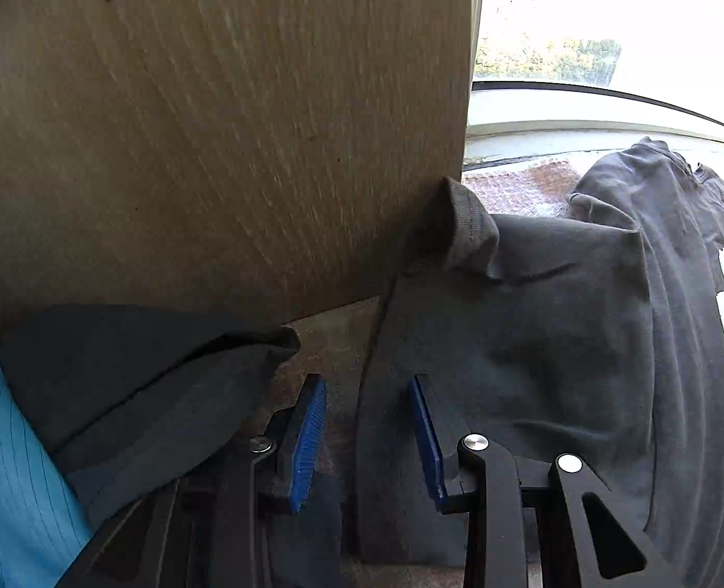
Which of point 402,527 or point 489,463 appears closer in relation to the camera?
point 489,463

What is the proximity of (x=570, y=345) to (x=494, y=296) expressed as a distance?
0.043 m

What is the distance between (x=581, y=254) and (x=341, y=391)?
134mm

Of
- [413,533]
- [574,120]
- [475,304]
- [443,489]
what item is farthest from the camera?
[574,120]

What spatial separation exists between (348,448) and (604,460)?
0.114m

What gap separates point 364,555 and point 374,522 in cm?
1.7

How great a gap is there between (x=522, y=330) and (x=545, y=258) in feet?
0.125

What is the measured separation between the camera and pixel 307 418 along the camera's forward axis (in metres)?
0.090

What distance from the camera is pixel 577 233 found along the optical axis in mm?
133

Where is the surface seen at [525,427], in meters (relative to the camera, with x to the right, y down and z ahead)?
(0.067, 0.055, 0.111)

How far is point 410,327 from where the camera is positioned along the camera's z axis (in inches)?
5.08

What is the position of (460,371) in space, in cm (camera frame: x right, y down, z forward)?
(4.0, 3.2, 12.3)

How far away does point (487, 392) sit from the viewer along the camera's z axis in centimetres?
12.0

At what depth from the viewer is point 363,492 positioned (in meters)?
0.106

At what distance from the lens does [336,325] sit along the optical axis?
0.145 meters

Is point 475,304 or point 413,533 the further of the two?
point 475,304

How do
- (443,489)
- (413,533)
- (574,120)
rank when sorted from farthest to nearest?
(574,120) → (413,533) → (443,489)

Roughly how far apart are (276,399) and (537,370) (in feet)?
0.378

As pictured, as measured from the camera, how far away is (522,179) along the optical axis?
176mm

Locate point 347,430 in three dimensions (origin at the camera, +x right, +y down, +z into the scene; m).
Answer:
(-0.006, 0.057, 0.124)

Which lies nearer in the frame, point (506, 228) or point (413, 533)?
point (413, 533)

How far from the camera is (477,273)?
0.136 metres

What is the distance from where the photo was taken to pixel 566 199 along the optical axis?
0.162 meters
